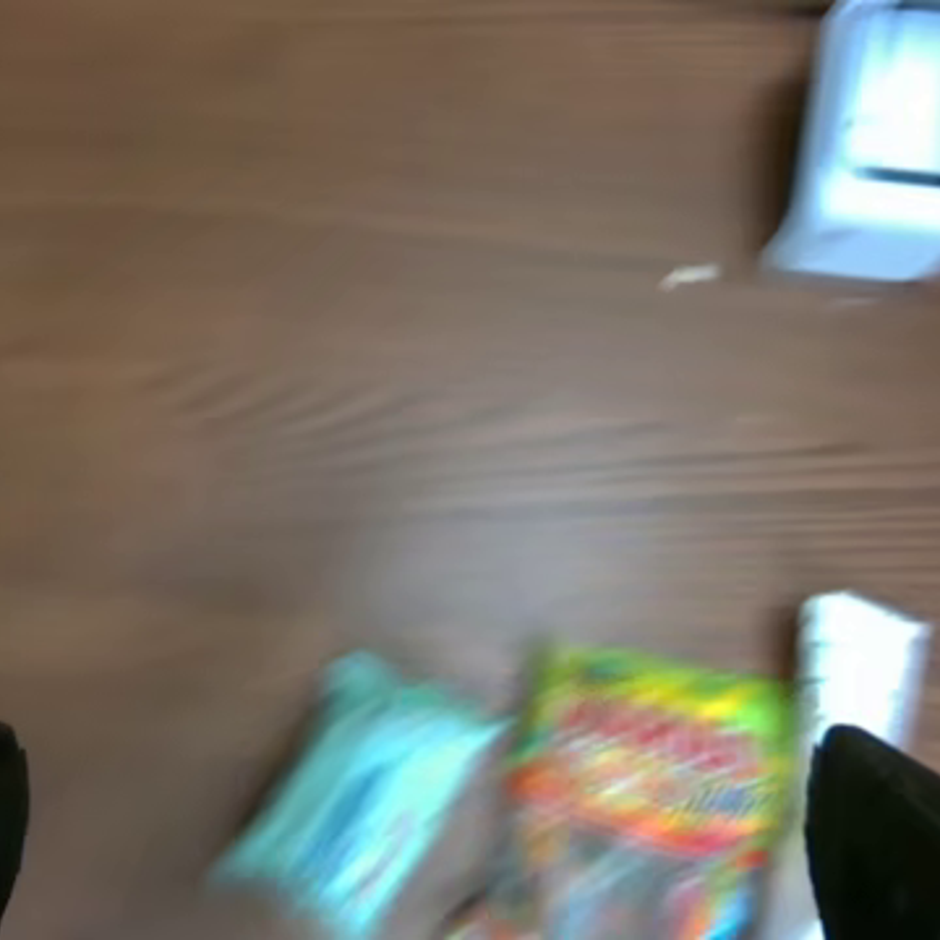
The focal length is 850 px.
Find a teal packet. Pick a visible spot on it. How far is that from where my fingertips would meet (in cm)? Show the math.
Where the fingertips would meet: pixel (397, 774), depth ≈ 9.5 cm
Teal packet: pixel (335, 844), depth ≈ 37.3 cm
Forward = object depth - fingertip depth = 37.3 - 9.5 = 27.8 cm
Right of the fingertips ≈ -3.0 cm
Down from the fingertips ≈ 13.0 cm
Distance = √(forward² + right² + down²) = √(27.8² + (-3.0)² + 13.0²) = 30.8 cm
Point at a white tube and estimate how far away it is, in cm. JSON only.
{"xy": [857, 638], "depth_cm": 40.1}
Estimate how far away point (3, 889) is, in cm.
9.1
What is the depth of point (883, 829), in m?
0.076
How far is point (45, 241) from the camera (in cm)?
45.1
